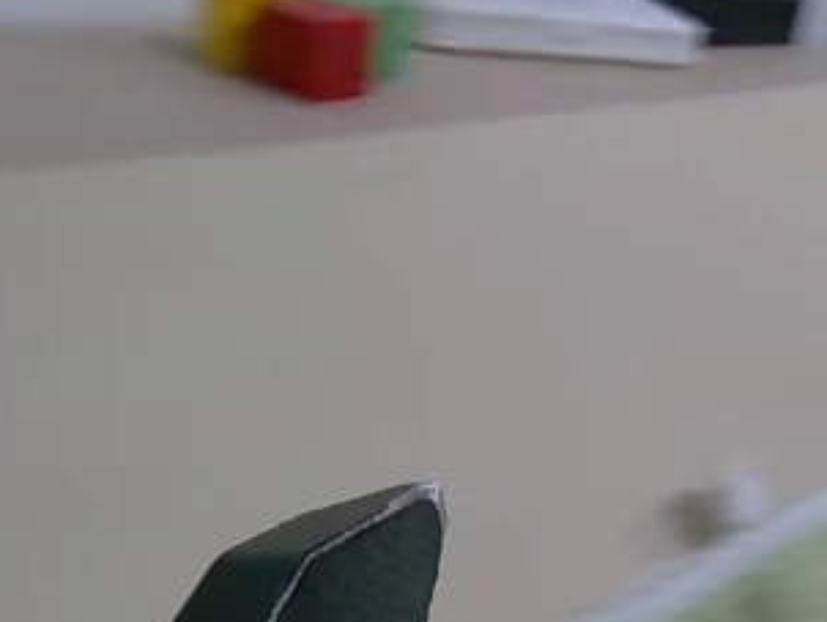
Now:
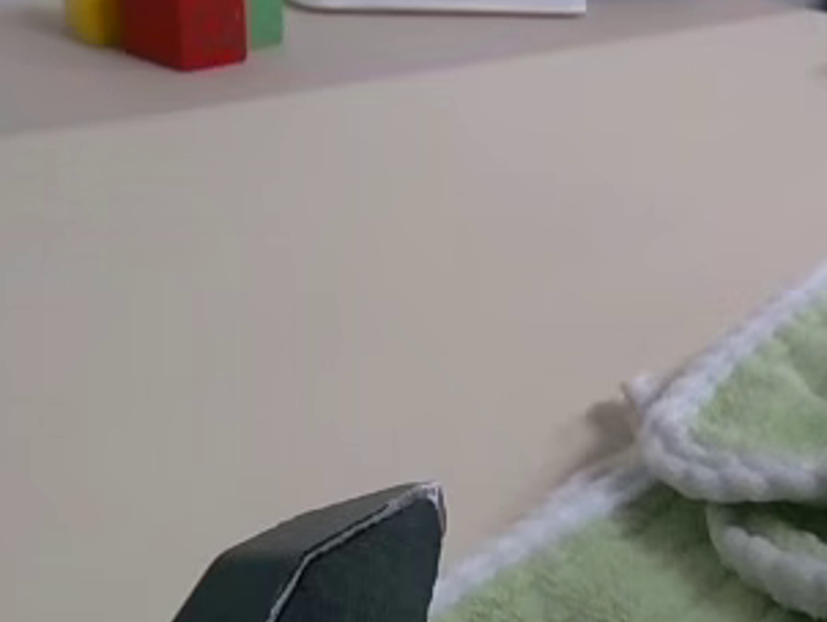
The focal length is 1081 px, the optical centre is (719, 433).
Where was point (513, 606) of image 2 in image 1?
out of view
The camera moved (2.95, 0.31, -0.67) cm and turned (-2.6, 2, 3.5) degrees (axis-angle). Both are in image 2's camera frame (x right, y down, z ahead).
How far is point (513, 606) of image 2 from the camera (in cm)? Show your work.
In image 1: out of view, so can't triangulate
Estimated depth: about 20.9 cm
